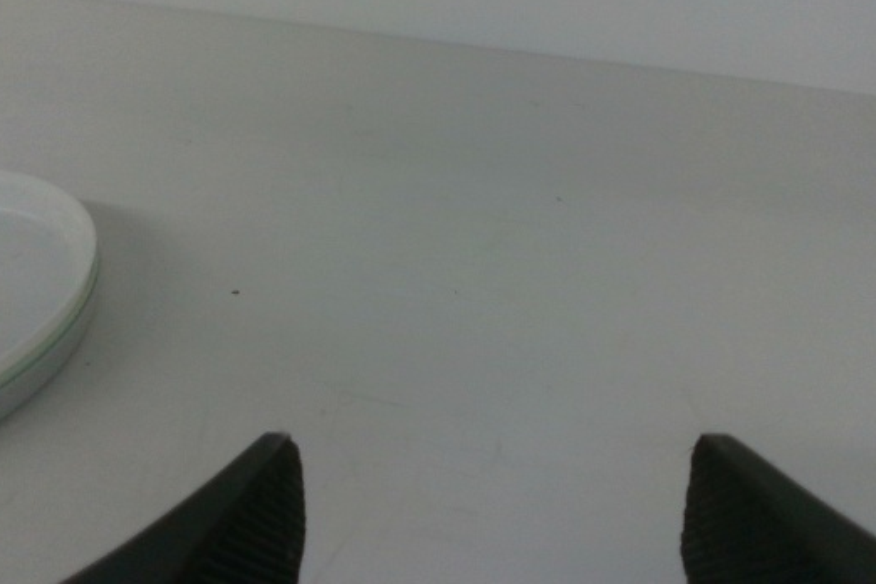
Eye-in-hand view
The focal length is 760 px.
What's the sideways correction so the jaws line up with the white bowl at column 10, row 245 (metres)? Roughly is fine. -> Left by 0.22 metres
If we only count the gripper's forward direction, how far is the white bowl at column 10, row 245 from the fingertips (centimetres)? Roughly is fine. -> 24 centimetres
